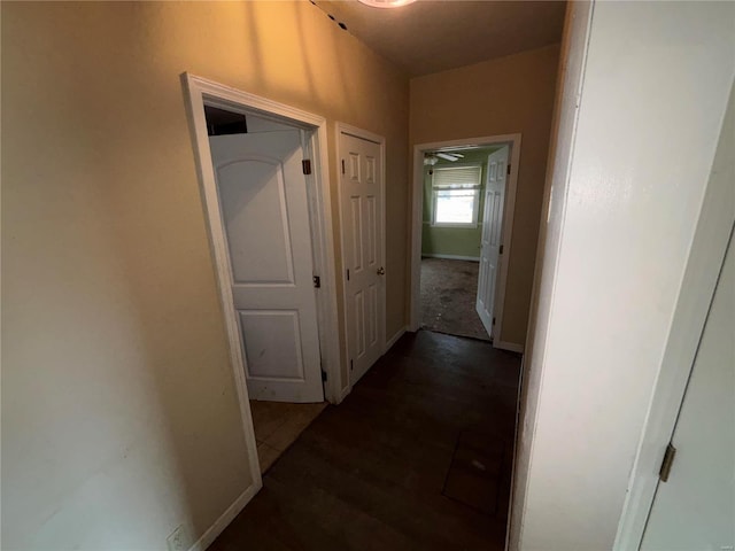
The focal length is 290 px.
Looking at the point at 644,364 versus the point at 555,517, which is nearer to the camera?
the point at 644,364

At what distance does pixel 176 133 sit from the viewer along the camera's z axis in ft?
3.38

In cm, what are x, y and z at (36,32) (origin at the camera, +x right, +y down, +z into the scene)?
(-83, -61, 72)

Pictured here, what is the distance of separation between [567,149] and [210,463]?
5.58 ft

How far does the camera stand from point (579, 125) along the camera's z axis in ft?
1.57

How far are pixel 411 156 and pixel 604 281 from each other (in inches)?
104

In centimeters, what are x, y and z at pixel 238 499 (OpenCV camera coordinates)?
(-64, 112, 144)

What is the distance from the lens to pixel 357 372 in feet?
7.95

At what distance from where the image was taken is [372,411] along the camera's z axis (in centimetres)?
211

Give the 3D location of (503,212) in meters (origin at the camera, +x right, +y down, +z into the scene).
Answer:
(1.28, -0.59, 2.72)

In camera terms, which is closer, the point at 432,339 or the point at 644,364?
the point at 644,364

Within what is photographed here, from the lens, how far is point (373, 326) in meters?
2.63

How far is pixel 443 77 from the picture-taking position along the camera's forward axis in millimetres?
2562

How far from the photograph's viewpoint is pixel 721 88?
1.32 ft

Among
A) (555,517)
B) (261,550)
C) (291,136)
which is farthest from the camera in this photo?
(291,136)

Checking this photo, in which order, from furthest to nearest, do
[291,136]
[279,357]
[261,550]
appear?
[279,357] > [291,136] > [261,550]

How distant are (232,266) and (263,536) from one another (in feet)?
4.85

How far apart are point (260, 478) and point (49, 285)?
1.35 m

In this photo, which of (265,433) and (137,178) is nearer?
(137,178)

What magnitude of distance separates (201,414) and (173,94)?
1.25 metres

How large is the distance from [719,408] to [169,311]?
1428mm

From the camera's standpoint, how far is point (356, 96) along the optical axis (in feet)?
6.57

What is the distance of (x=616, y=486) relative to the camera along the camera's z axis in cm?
60
